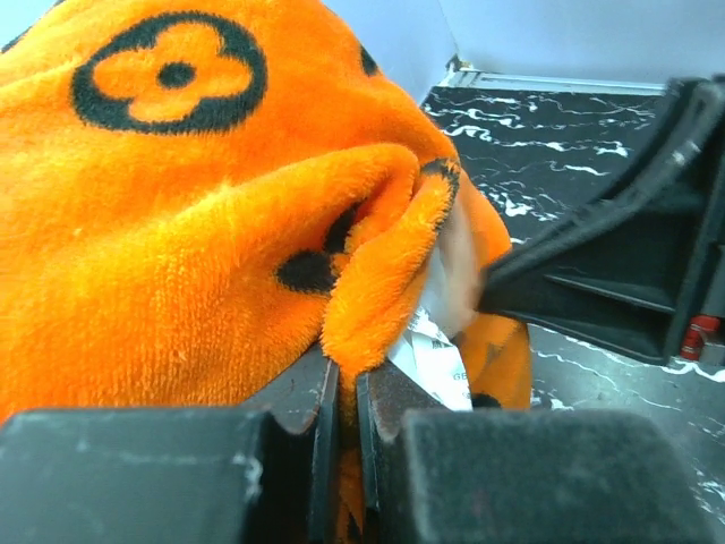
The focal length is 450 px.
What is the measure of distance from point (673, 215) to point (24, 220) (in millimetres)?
197

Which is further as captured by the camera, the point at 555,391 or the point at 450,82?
the point at 450,82

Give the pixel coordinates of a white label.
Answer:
(436,357)

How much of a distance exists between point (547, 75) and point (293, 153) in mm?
846

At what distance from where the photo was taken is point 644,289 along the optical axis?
0.571 feet

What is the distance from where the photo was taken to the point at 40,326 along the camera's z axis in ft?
0.286

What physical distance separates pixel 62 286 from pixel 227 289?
34 millimetres

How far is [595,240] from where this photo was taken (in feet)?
0.573

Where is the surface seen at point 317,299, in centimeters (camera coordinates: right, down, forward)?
(-1.0, 0.7, 11.7)

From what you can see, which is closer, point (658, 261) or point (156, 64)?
point (156, 64)

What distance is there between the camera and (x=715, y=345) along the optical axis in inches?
6.34

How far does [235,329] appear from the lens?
10.8 centimetres

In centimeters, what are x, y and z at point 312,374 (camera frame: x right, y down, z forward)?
(-0.9, 2.1, 9.3)

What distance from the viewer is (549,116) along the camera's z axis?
73.6cm

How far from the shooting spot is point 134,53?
0.405 feet

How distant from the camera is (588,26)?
688mm

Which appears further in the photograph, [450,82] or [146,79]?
[450,82]

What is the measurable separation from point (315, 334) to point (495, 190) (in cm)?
67.1

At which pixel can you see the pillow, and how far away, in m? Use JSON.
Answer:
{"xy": [170, 272], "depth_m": 0.100}
